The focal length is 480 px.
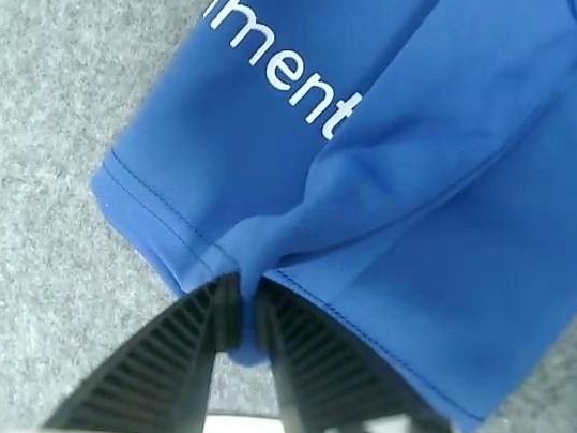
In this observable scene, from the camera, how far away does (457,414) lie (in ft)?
0.53

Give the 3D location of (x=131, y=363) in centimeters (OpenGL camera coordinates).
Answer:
(-3.1, -2.9, -9.5)

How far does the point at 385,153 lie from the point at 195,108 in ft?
0.22

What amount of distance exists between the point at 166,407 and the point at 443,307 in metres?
0.10

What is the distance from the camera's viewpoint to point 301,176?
162mm

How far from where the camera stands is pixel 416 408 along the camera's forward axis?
3.28 inches

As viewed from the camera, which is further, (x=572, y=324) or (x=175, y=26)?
(x=175, y=26)

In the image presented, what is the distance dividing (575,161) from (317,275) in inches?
3.34

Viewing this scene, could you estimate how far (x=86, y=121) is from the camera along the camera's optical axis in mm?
205

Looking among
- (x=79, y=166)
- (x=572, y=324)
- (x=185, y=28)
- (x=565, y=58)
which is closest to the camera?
(x=565, y=58)

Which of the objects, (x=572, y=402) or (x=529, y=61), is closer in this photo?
(x=529, y=61)

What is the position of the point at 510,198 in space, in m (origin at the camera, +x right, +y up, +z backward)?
(0.067, 0.005, -0.150)

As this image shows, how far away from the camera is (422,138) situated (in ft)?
0.49

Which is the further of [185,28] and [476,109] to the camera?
[185,28]

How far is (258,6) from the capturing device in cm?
15.7

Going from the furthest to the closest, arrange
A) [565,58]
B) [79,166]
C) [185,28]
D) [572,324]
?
[79,166] → [185,28] → [572,324] → [565,58]

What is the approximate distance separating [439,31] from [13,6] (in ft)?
0.59

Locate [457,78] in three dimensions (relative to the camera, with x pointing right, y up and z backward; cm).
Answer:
(5.1, 4.1, -14.6)

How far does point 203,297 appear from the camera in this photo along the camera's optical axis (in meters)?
0.12

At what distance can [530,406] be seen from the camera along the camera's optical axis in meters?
0.17

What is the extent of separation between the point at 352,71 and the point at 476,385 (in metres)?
0.11

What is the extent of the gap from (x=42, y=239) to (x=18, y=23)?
96 mm

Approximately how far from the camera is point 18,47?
208mm
